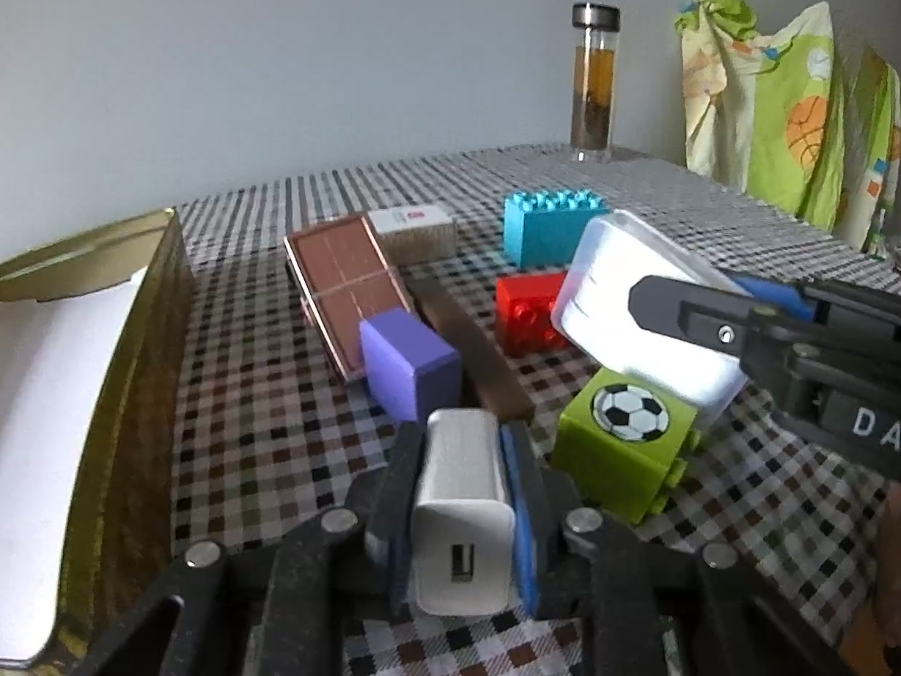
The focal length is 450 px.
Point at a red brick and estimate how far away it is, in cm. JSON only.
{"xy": [528, 314], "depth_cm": 19.4}
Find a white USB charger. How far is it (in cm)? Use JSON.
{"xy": [462, 513], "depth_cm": 8.4}
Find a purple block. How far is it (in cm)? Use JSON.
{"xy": [408, 366], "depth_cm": 13.9}
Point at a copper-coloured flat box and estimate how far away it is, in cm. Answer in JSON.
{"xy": [350, 280], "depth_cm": 18.8}
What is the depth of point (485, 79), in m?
0.526
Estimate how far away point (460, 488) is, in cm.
8.7
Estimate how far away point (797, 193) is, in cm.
62.8
